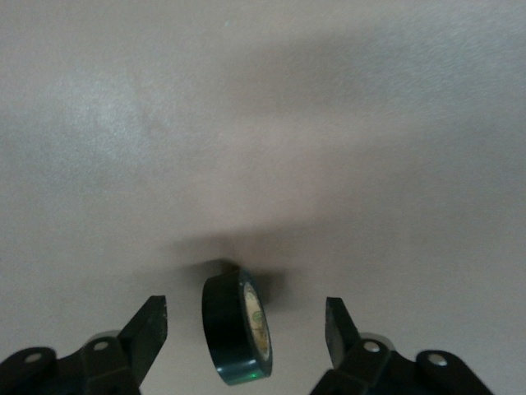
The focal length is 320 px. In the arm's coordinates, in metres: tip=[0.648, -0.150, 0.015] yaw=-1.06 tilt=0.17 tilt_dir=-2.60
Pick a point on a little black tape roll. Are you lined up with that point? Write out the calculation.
Little black tape roll: pixel (233, 334)
Going straight down, the gripper lands at: (245, 321)
Gap right in the picture ~ -0.003 m
Gap up in the picture ~ 0.015 m (measured in the arm's xy plane; from this camera angle, the point appears below the landing spot)
Picture right, in the arm's axes = (cos(yaw), sin(yaw)) = (cos(-1.06), sin(-1.06)) = (0.489, -0.872)
Picture up, in the arm's axes = (-sin(yaw), cos(yaw)) = (0.872, 0.489)
Move = gap right * picture right + gap up * picture up = -0.003 * (0.489, -0.872) + 0.015 * (0.872, 0.489) = (0.012, 0.010) m
Goal = tip + move = (0.648, -0.150) + (0.012, 0.010) = (0.660, -0.140) m
Length of the move = sqrt(0.012**2 + 0.010**2) = 0.016 m
Lined up (within 0.02 m)? 0.016 < 0.02, so yes
